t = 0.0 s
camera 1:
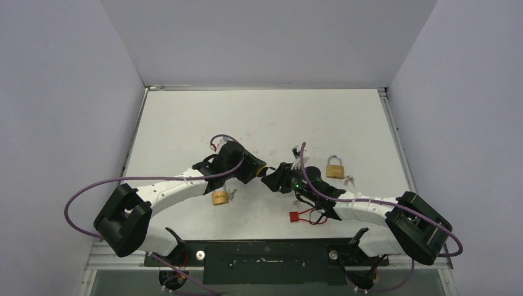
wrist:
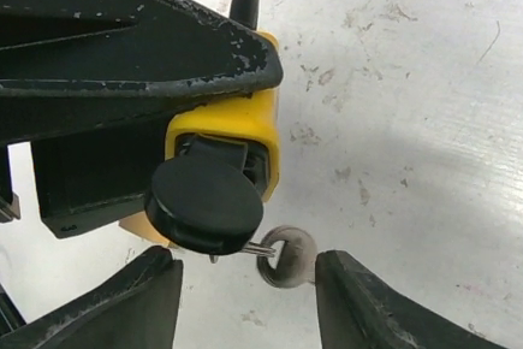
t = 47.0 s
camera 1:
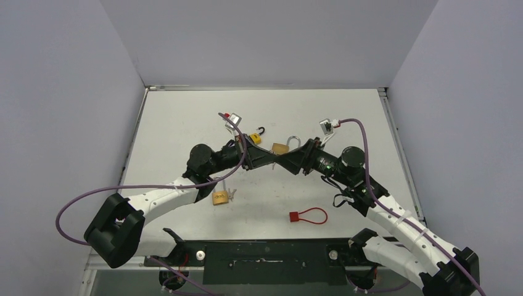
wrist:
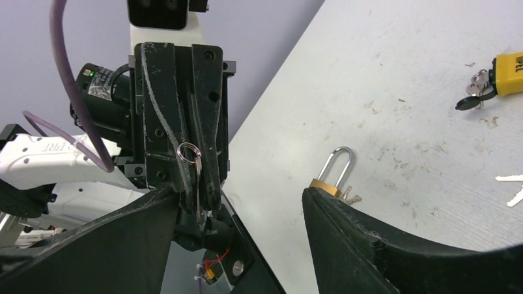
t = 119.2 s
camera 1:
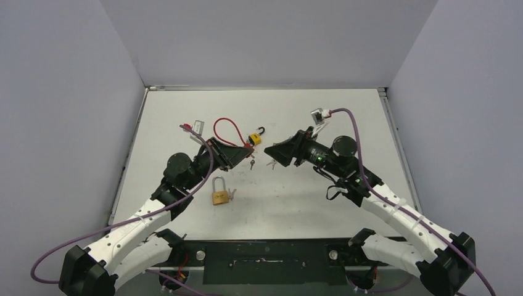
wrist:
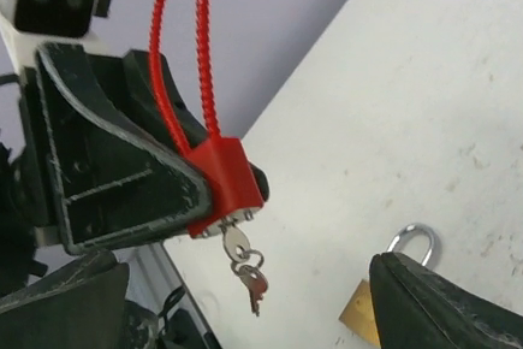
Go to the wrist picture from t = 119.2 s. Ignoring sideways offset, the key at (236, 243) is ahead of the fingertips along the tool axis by 5.2 centimeters.
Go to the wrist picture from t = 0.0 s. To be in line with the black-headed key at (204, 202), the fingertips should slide 0.7 centimeters left.
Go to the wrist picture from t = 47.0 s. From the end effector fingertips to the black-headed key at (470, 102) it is 34.2 centimeters.
